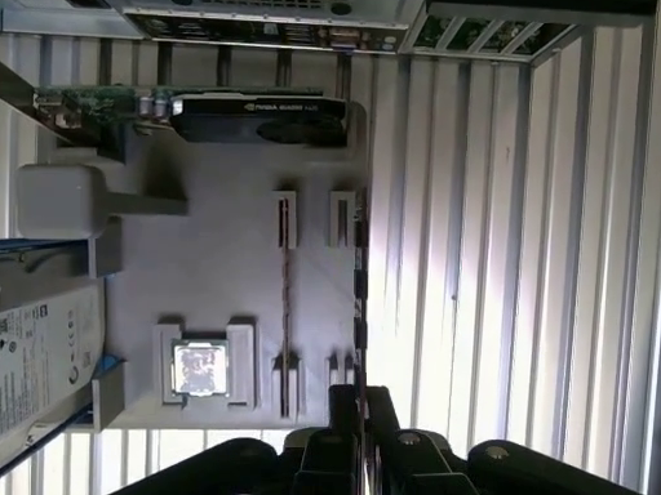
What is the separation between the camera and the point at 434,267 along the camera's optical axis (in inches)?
13.38

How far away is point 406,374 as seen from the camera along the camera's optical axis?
345mm

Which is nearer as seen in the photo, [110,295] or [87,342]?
[87,342]

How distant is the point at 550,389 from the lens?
0.349 meters

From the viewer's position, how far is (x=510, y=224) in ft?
1.115

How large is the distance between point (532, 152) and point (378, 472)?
0.887ft

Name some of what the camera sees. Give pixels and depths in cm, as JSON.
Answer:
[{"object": "grey holder", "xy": [207, 264], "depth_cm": 33.0}, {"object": "processor", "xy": [200, 366], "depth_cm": 32.5}]

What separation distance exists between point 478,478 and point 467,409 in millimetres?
261

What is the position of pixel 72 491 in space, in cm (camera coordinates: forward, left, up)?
(34.9, 17.9, -17.0)

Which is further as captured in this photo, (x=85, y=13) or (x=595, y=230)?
(x=595, y=230)

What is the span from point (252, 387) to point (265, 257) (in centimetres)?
8.4

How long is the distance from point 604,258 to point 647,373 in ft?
0.280

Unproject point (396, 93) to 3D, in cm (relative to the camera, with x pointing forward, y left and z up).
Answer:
(33.0, -4.3, 10.0)

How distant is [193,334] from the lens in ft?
1.094

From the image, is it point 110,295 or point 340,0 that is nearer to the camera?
point 340,0

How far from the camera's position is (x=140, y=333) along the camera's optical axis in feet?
1.092

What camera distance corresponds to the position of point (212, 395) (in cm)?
32.6

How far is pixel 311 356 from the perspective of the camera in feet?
1.103
